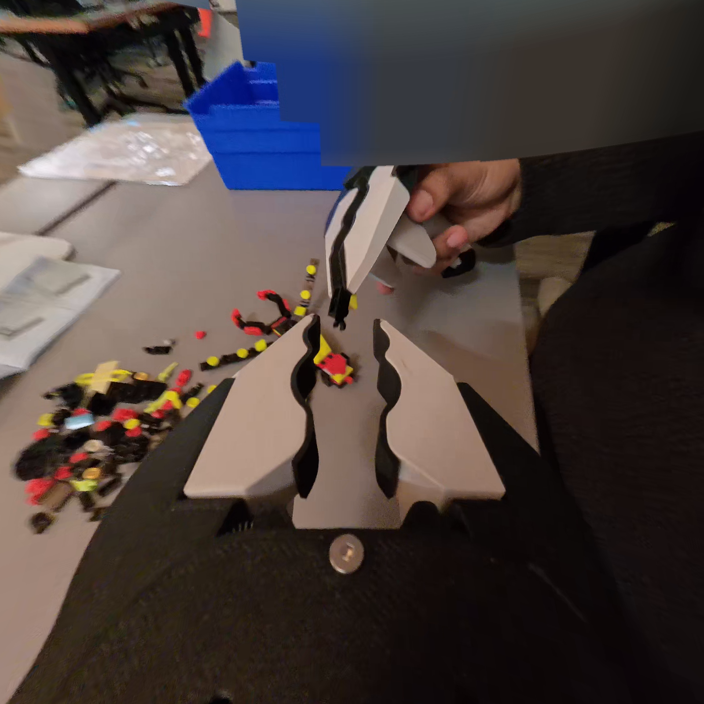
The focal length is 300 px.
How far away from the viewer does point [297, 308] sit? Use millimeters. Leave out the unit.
271
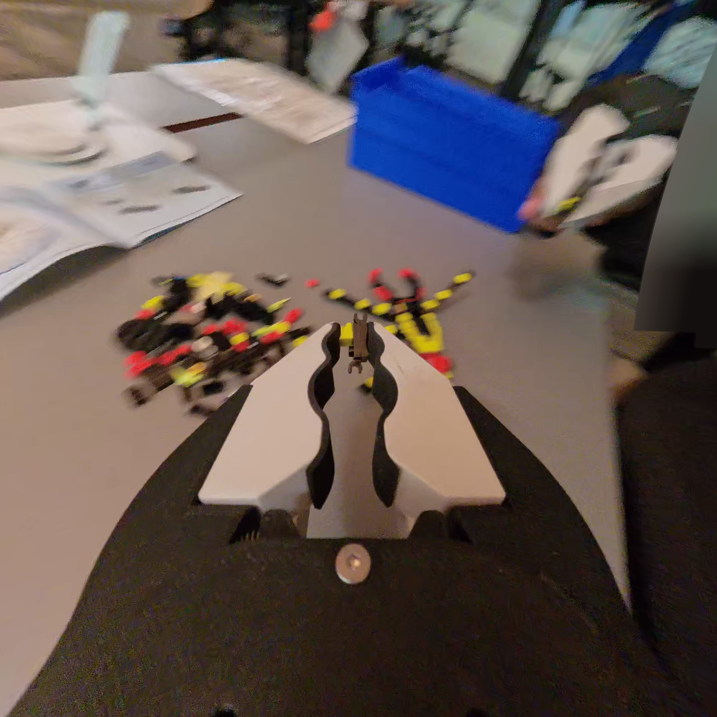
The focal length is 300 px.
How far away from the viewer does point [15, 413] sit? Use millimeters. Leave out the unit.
165
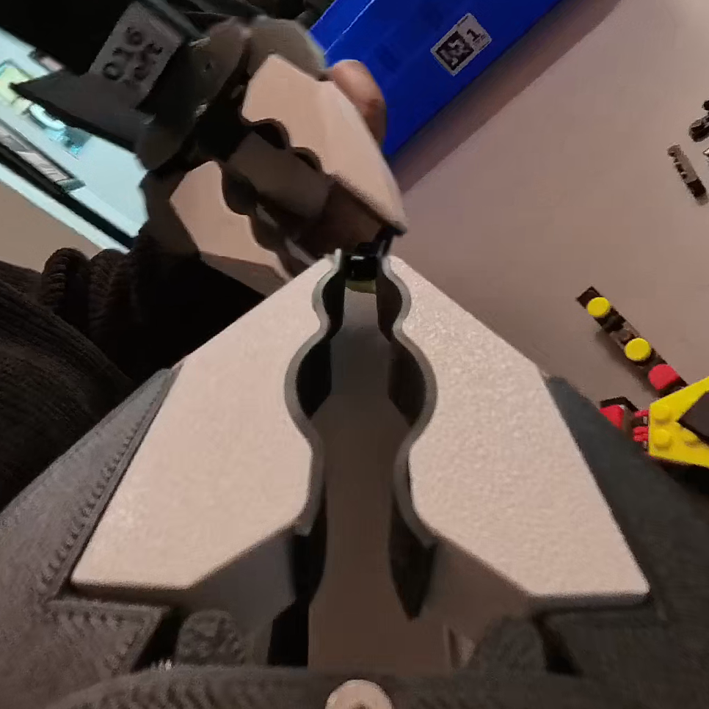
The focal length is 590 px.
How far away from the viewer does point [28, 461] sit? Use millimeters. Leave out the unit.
280
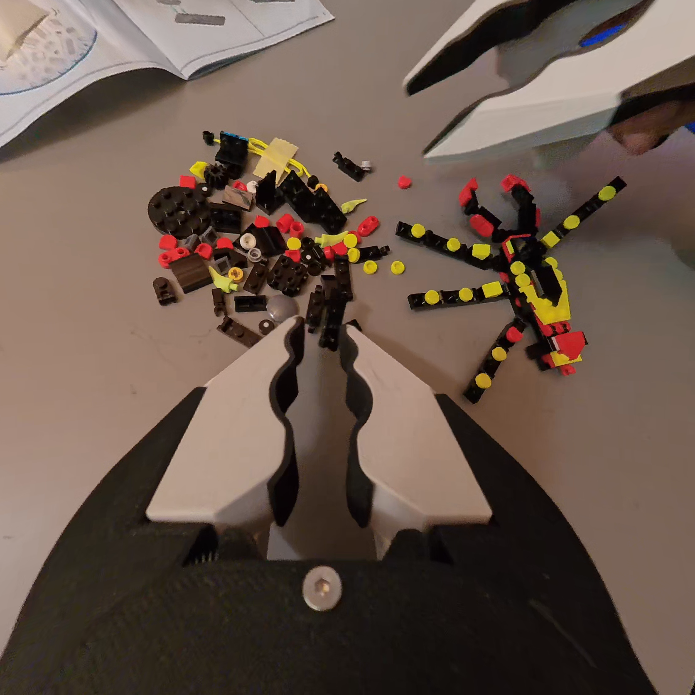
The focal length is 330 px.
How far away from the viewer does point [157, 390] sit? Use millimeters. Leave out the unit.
149
